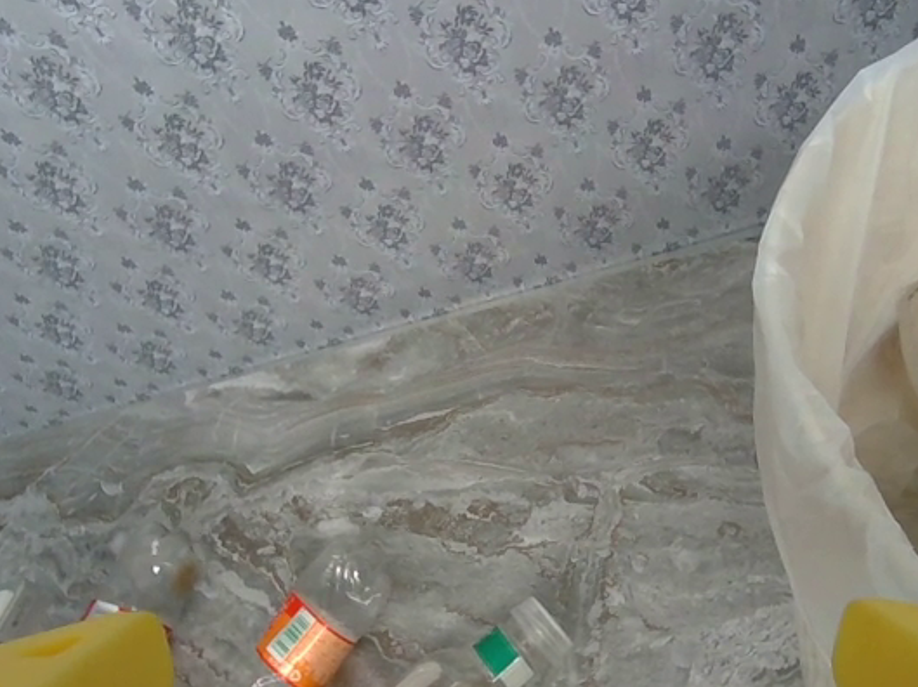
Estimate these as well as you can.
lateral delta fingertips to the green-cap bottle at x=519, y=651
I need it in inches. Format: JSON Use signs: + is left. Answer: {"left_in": -0.6}
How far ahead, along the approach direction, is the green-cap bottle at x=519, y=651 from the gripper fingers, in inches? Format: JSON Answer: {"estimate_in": 8.6}
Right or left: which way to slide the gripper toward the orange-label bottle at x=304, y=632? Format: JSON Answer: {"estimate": "left"}
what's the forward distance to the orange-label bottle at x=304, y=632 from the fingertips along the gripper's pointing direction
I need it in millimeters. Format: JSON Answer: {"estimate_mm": 250}
